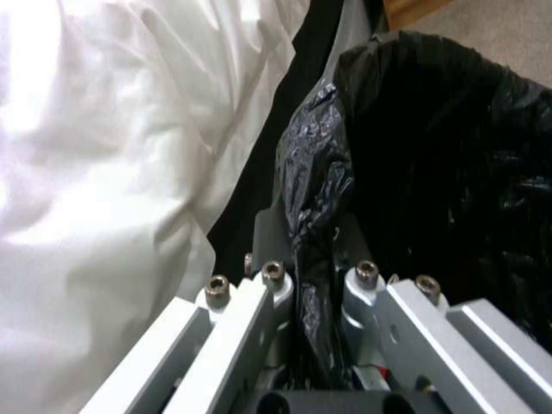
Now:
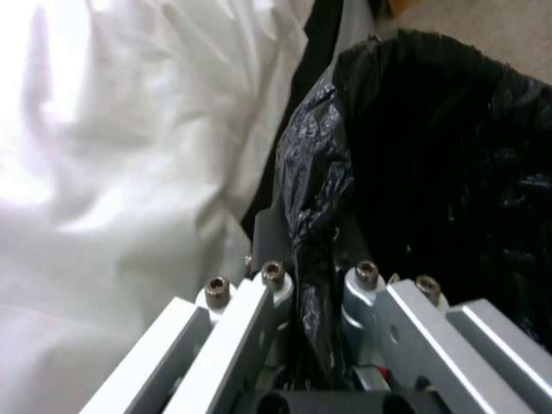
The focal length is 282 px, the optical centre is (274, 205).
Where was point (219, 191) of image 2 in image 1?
[185, 204]
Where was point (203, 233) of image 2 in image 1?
[163, 248]
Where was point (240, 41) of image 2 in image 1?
[222, 51]
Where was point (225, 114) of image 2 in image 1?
[201, 125]
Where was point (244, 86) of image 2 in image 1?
[224, 97]
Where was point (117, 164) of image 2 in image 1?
[78, 174]
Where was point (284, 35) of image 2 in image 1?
[271, 47]
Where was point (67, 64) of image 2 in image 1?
[31, 68]
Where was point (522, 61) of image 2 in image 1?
hidden
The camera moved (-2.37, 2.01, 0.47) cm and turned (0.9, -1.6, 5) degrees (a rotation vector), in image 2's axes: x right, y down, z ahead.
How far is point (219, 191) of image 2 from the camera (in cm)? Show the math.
Same point in image 1: (185, 204)
Lens distortion: small
Corrected for the turn = (185, 204) rotated by (-0.9, 1.6, -5) degrees = (194, 216)
Disparity in x = 194 − 219 = -25 px
Pixels from centre = 194 − 274 = -80 px
Depth = (focal length × move right − pixels from centre × move ahead) ÷ disparity = (282 × (-2.37) − (-80) × 0.47) ÷ (-25) = (-668.34 − (-37.6)) ÷ (-25) = -630.74 ÷ (-25) = 25.2 cm
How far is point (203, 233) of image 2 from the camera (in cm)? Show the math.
Same point in image 1: (163, 248)
Lens distortion: small, but non-square pixels can throw off triangulation
Depth ≈ 22.6 cm
